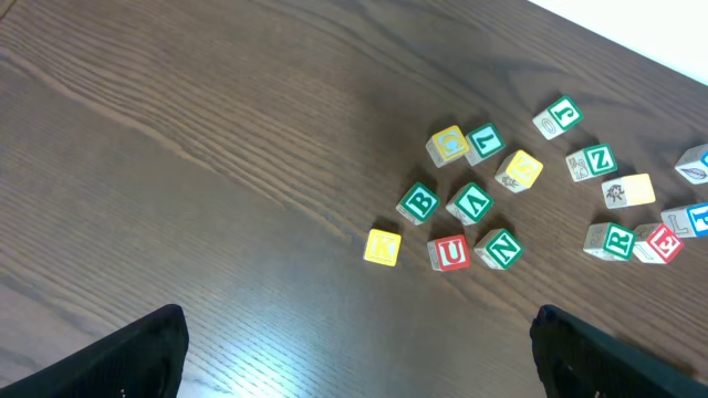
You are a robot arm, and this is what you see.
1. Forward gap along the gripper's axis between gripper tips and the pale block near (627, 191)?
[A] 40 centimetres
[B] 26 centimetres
B
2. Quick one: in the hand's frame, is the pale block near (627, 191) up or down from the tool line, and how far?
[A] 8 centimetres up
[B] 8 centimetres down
B
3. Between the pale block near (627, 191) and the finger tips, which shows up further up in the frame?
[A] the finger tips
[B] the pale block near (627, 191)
B
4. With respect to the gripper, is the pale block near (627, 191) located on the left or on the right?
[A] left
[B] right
B
